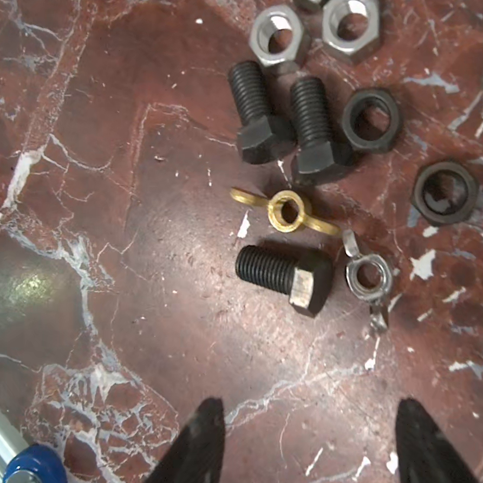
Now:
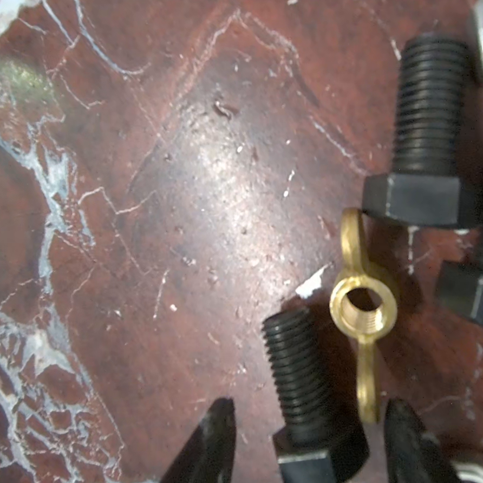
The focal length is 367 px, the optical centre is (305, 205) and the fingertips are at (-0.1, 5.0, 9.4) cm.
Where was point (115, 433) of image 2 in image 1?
[169, 408]
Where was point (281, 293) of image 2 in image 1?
[231, 242]
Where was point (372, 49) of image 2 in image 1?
[221, 87]
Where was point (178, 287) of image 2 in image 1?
[173, 276]
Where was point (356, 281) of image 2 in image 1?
[278, 197]
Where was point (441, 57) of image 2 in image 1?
[243, 70]
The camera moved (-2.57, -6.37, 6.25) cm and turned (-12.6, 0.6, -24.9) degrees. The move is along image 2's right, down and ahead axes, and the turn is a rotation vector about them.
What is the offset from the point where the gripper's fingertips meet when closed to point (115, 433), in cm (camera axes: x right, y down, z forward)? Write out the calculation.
Match in image 1: (169, 408)
Lens distortion: small
Without the rotation = (169, 408) rotated by (12.6, -0.6, 24.9) degrees = (123, 246)
Shift in y = 246 - 433 = -187 px
Pixels from centre = 246 - 205 = 41 px
Depth = (focal length * move down - pixels from centre * move ahead) / shift = (367 * (-6.37) - 41 * 6.25) / (-187) = (-2337.79 - 256.25) / (-187) = -2594.04 / (-187) = 13.9 cm
Right of the camera ~ -7.2 cm
Down from the camera ~ 8.1 cm
From the fingertips = (right, down, depth) - fingertips = (-7.2, 8.1, 13.9) - (-0.1, 5.0, 9.4) = (-7.1, 3.1, 4.5) cm
Between the fingers? no
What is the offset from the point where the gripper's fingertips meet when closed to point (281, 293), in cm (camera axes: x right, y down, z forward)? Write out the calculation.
Match in image 1: (231, 242)
Lens distortion: small
Without the rotation = (231, 242) rotated by (12.6, -0.6, 24.9) degrees = (235, 127)
Shift in y = 127 - 293 = -166 px
Pixels from centre = 127 - 205 = -78 px
Depth = (focal length * move down - pixels from centre * move ahead) / shift = (367 * (-6.37) - (-78) * 6.25) / (-166) = (-2337.79 - (-487.5)) / (-166) = -1850.29 / (-166) = 11.1 cm
Right of the camera ~ -0.7 cm
Down from the camera ~ 2.5 cm
From the fingertips = (right, down, depth) - fingertips = (-0.7, 2.5, 11.1) - (-0.1, 5.0, 9.4) = (-0.6, -2.5, 1.7) cm
Between the fingers? no
